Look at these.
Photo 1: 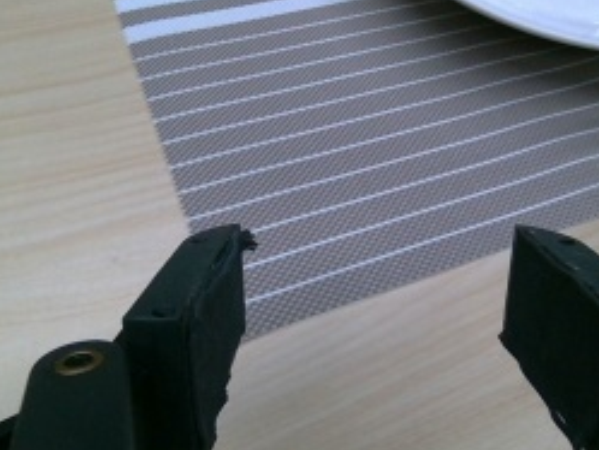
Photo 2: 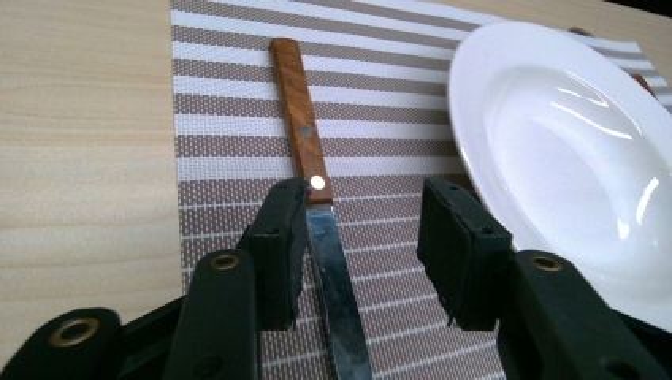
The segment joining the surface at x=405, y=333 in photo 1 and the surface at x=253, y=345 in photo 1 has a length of 0.049 m.
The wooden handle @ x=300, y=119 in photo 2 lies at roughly 0.167 m from the camera.
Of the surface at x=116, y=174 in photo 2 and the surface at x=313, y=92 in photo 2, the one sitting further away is the surface at x=313, y=92 in photo 2.
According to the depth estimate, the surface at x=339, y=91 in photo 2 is 0.195 m from the camera.
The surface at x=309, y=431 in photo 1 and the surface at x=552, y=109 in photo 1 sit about 0.172 m from each other.
